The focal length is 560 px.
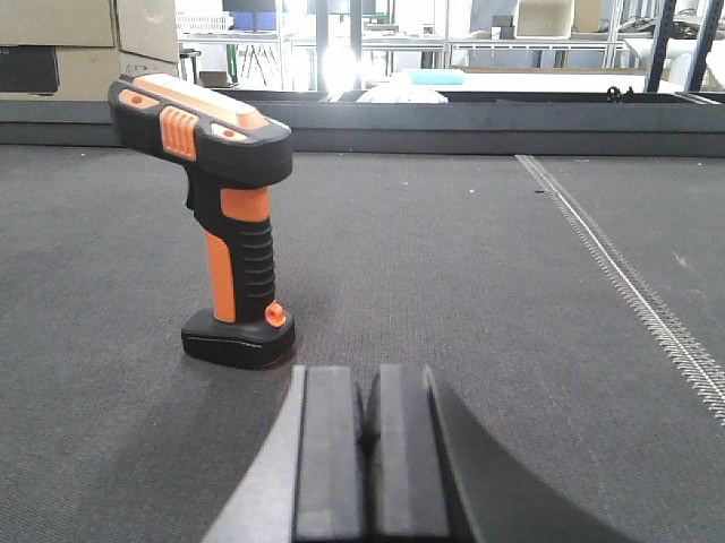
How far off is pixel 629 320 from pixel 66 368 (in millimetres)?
404

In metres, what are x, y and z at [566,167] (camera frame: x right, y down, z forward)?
(0.311, -0.129, 0.853)

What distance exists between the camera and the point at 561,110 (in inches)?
35.23

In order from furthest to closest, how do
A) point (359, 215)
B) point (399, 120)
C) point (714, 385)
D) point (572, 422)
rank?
point (399, 120) → point (359, 215) → point (714, 385) → point (572, 422)

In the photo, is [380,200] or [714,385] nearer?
[714,385]

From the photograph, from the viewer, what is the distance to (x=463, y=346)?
39.8 cm

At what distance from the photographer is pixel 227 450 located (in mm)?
300

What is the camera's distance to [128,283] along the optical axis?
1.613 feet

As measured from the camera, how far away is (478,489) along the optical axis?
0.245ft

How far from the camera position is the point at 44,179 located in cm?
79.6

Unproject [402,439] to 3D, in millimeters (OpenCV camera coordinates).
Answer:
(7, 30, 91)

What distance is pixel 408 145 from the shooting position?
3.077 ft

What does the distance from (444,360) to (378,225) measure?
268 millimetres

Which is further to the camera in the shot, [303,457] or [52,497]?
[52,497]

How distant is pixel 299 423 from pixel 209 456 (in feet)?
0.737

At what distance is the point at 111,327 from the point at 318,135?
0.592 m

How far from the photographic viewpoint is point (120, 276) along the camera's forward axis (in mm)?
504

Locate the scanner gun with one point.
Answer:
[221, 216]
